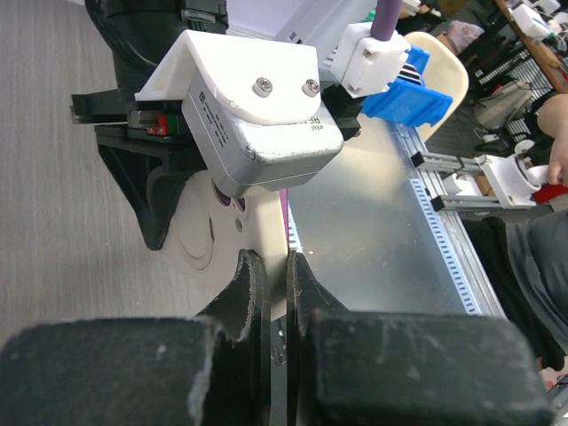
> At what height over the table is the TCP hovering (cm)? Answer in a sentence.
I'd estimate 28.3 centimetres.
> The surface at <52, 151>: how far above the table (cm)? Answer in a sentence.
Its height is 0.0 centimetres.
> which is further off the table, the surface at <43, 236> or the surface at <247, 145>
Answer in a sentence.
It's the surface at <247, 145>.
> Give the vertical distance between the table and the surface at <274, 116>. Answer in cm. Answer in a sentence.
Its height is 34.0 centimetres.
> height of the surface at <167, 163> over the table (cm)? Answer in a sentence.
It's 28.3 centimetres up.
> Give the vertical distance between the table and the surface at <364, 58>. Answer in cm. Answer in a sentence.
Its height is 35.7 centimetres.
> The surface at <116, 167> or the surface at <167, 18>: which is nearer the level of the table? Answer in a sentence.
The surface at <116, 167> is lower.
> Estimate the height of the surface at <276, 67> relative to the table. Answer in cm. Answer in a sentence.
Its height is 34.3 centimetres.
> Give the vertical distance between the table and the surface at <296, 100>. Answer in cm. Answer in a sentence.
Its height is 34.1 centimetres.
